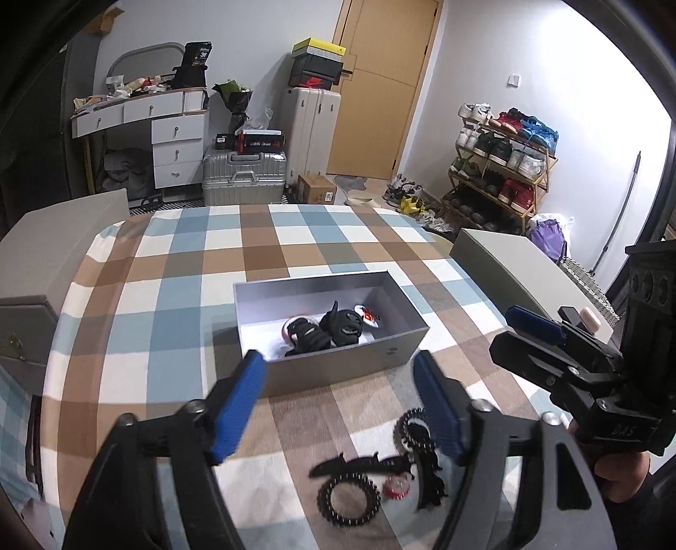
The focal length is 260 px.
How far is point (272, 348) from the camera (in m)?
0.270
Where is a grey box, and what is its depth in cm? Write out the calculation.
Pixel: (264, 304)
Edges: (326, 276), (339, 382)
Apparent span = sqrt((339 - 326)**2 + (382 - 276)**2) = 107 px
True span ~ 11.5 cm
Distance from the camera = focal length * true span / apparent span = 260 * 11.5 / 107 = 27.9 cm
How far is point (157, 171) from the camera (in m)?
1.211
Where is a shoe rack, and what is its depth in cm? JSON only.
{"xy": [541, 186], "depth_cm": 108.0}
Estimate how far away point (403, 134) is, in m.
2.114
